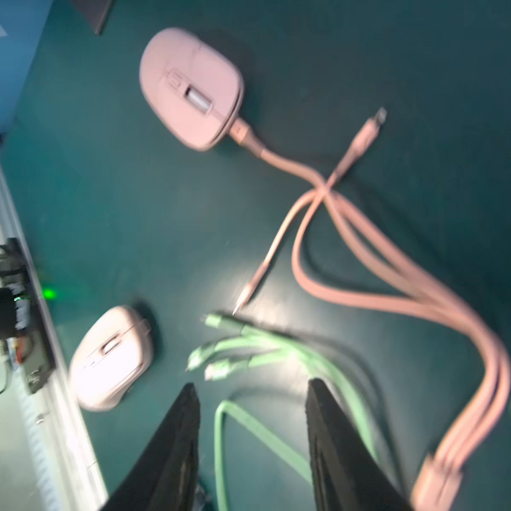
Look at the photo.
depth to the mouse at pixel [113, 354]: 238mm
the mouse at pixel [113, 354] lateral side: left
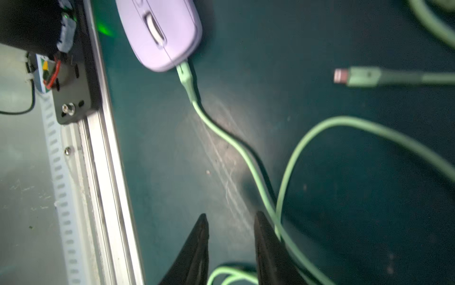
depth to the lilac mouse: 120mm
the lilac mouse lateral side: left
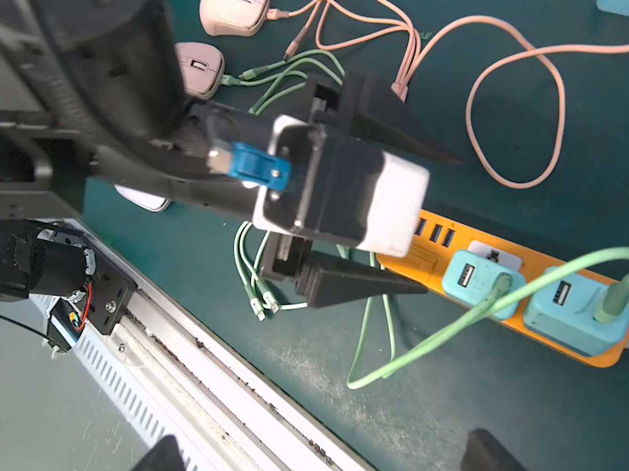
depth to the orange power strip: 256mm
the teal charger plug at pixel [561, 308] lateral side: right
